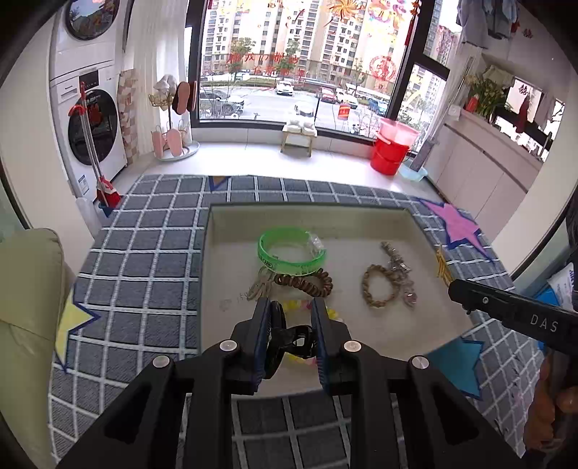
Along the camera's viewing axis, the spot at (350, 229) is 30 centimetres out.
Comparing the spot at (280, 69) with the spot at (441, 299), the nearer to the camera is the spot at (441, 299).
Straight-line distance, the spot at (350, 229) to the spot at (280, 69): 177 centimetres.
